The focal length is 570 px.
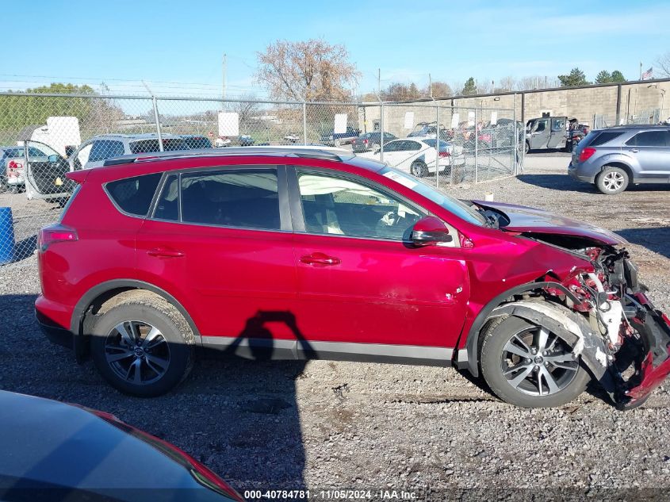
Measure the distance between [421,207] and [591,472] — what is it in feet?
6.46

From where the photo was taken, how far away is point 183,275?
4113 millimetres

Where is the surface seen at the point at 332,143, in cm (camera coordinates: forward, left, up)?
(1418, 6, 265)

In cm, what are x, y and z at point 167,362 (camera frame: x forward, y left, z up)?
(426, 125, -83)

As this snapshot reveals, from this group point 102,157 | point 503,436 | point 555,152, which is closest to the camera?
point 503,436

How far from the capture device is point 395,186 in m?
4.13

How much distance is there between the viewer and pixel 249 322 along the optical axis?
414 cm

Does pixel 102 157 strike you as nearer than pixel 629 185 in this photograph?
Yes

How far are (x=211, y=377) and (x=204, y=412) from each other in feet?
2.02

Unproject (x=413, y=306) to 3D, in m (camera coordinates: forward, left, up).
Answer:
(3.94, -0.54, -0.38)

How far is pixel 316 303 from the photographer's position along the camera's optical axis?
13.2 feet

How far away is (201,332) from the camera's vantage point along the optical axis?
425cm

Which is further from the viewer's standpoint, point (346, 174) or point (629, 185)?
point (629, 185)

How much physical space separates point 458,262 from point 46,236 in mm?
3048

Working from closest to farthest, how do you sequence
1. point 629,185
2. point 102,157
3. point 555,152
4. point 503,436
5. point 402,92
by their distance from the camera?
point 503,436 < point 102,157 < point 629,185 < point 555,152 < point 402,92

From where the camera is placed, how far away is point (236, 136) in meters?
10.1

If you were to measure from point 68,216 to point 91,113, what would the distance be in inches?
249

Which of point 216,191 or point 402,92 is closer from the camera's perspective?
point 216,191

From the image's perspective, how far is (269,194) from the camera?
421cm

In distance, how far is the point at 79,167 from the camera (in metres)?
12.5

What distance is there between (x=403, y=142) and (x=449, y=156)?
5.11ft

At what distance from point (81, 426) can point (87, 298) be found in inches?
82.1

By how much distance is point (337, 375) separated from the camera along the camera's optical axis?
15.5 ft
